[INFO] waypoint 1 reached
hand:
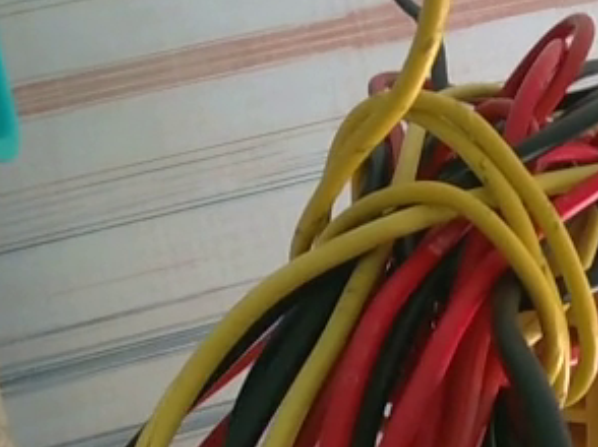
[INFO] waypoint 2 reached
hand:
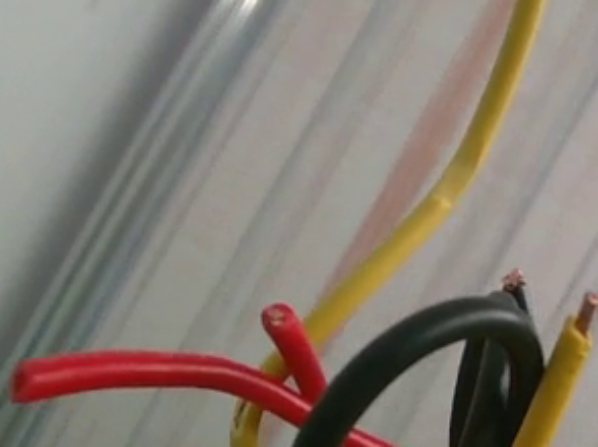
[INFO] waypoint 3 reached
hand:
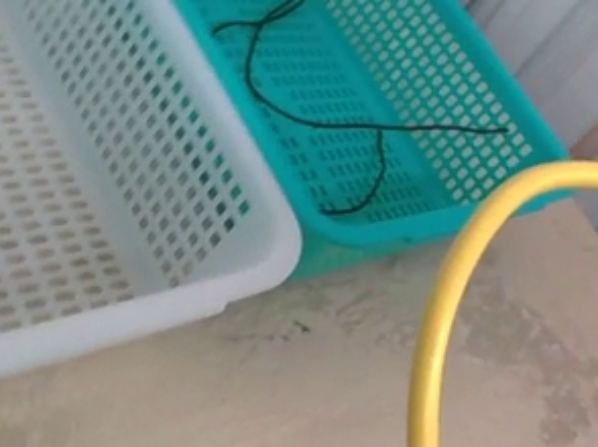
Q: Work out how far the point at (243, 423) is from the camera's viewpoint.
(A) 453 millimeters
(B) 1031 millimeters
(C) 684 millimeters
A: (A)
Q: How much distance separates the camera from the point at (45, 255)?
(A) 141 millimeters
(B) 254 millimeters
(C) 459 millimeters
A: (C)
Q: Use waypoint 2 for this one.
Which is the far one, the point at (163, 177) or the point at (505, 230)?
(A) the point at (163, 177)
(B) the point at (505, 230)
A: (A)
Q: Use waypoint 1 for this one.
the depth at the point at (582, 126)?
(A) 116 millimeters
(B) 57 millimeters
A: (A)
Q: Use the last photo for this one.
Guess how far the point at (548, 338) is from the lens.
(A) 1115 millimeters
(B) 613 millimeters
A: (B)
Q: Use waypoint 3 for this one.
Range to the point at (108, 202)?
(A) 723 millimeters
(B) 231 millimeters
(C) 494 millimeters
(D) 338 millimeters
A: (C)
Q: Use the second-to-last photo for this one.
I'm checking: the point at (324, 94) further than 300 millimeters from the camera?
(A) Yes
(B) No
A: (A)
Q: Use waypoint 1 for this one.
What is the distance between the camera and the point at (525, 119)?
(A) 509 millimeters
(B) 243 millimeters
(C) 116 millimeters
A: (C)
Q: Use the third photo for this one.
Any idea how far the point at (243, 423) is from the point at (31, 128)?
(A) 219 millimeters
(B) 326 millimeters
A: (A)
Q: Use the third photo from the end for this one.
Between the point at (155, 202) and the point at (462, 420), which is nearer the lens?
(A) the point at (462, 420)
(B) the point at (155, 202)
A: (A)
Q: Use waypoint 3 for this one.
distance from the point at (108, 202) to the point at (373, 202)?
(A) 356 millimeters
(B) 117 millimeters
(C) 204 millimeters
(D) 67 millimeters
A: (C)
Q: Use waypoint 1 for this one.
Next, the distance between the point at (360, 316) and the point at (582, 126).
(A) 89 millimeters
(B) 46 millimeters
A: (B)
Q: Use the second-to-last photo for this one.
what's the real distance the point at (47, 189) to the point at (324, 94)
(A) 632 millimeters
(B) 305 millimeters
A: (B)
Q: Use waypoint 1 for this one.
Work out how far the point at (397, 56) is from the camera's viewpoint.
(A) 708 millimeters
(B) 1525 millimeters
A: (A)
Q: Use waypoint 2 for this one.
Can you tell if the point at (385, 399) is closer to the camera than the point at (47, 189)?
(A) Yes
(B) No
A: (A)
